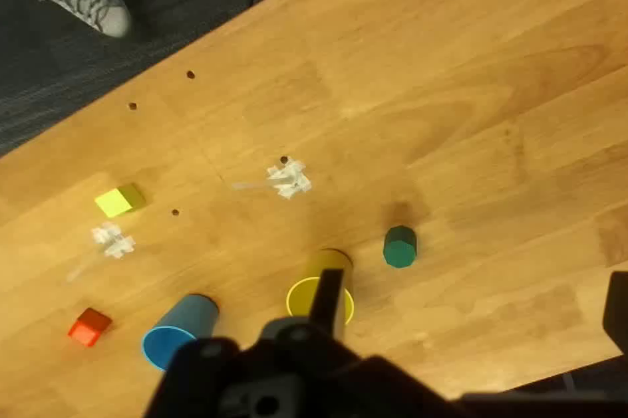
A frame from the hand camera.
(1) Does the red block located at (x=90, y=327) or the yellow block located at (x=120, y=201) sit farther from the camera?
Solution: red block
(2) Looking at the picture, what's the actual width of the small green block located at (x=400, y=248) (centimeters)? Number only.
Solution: 3.9
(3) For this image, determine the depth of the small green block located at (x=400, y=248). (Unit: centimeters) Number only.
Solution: 56.3
